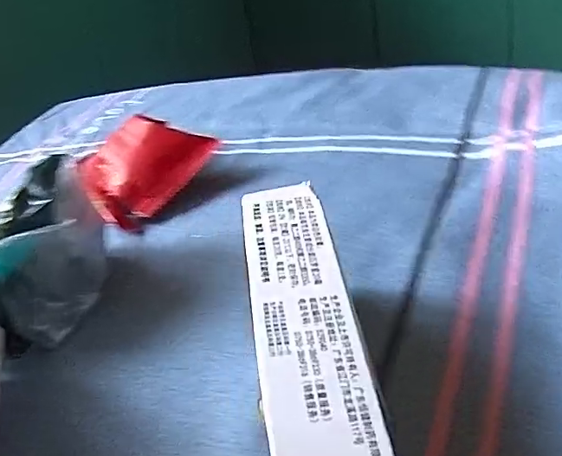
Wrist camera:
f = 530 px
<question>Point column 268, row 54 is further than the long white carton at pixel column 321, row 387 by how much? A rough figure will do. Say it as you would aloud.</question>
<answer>Six feet.</answer>
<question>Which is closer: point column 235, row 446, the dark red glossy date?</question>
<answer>Not in view.</answer>
